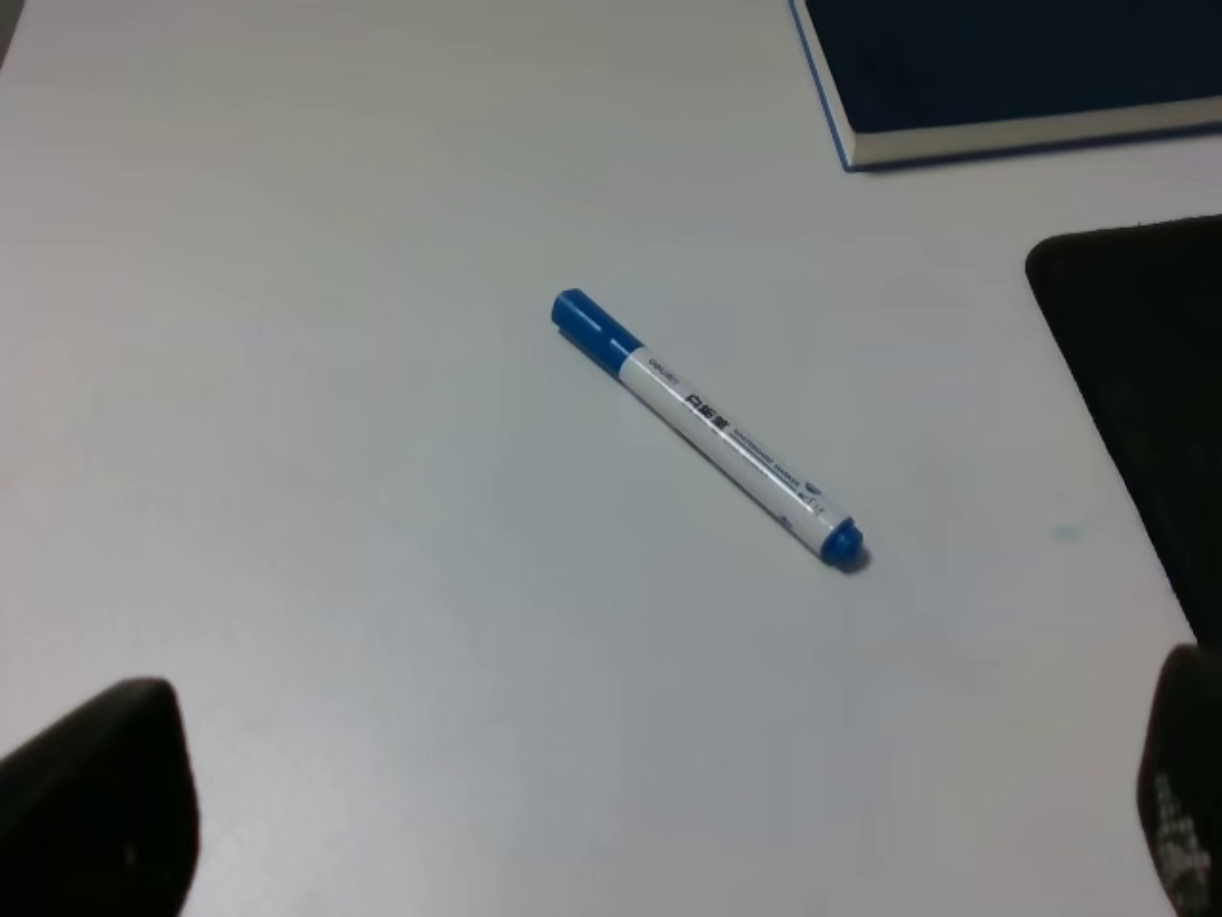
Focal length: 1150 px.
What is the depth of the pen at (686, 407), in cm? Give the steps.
Physical size: about 14.0 cm
Opposite edges: (558, 296), (859, 558)
Size in the image = sqrt((859 - 558)^2 + (558 - 296)^2) = 399 px
Distance = focal length * physical size / size in the image = 1150 * 14.0 / 399 = 40.4 cm
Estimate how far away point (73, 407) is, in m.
0.399
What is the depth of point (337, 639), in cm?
35.6
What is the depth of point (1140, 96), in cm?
47.7
